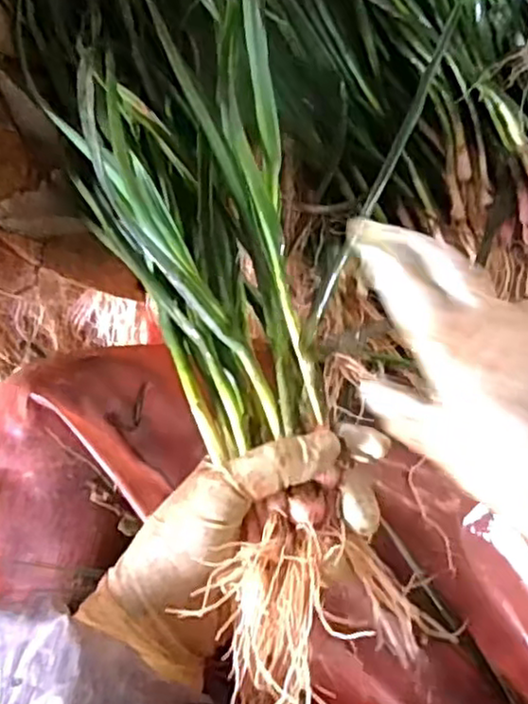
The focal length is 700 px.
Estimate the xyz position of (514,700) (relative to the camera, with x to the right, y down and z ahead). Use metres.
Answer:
(0.133, 0.185, 0.377)

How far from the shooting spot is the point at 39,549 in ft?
1.21

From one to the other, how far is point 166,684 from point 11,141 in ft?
1.26

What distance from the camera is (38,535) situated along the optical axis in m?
0.37

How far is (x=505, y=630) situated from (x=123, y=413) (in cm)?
24.0

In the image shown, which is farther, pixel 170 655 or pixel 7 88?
pixel 7 88

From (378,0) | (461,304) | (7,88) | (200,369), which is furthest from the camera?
(7,88)

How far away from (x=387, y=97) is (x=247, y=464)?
280mm

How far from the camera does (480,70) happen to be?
1.440 ft

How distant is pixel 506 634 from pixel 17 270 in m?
0.41

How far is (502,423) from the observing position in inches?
10.79

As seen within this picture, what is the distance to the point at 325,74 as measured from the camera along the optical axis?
47.0 centimetres

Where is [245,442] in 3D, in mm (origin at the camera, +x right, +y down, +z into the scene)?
(-9, 43, 335)

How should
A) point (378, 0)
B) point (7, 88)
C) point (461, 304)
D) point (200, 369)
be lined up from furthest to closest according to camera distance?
point (7, 88)
point (378, 0)
point (200, 369)
point (461, 304)

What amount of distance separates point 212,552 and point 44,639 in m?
0.08

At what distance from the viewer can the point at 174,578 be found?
30.7 cm

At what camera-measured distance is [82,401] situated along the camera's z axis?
38.4 centimetres

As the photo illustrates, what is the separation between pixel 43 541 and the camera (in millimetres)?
370

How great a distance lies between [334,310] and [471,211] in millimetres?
118

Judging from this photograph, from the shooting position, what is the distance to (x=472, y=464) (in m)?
0.29

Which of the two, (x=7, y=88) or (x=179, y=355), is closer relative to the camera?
(x=179, y=355)

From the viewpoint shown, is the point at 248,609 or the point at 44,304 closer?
the point at 248,609

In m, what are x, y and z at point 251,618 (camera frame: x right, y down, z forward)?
(-0.005, 0.111, 0.298)
